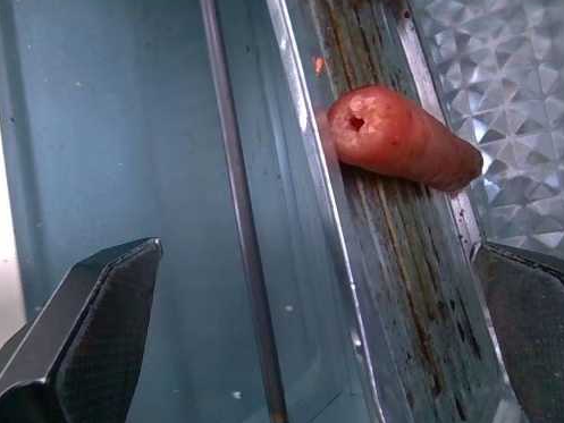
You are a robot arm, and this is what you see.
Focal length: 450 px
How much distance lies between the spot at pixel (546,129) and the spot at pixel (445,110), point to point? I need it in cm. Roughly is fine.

5 centimetres

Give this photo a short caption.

Robot gripper above a stained metal ledge

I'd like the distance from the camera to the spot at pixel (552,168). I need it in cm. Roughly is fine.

23 centimetres

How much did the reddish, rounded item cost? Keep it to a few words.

Can't tell from the photo.

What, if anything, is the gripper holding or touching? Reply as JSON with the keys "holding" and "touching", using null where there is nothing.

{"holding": null, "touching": null}

